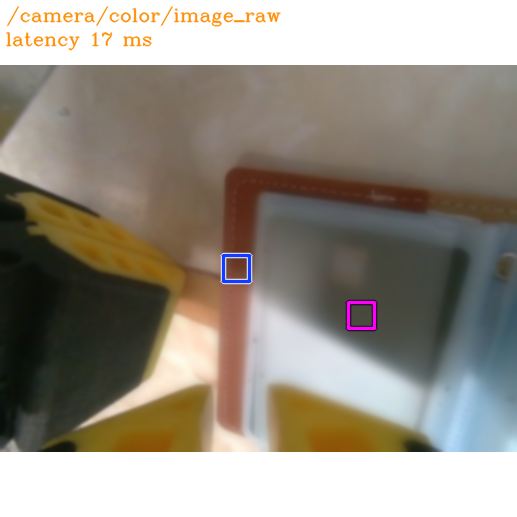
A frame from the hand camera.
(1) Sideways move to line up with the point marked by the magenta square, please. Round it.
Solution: Right: 3 centimetres.
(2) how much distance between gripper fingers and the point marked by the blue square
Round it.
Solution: 5 centimetres.
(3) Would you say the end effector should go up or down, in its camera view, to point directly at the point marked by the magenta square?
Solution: Up.
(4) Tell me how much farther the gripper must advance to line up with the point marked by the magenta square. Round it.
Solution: 2 centimetres.
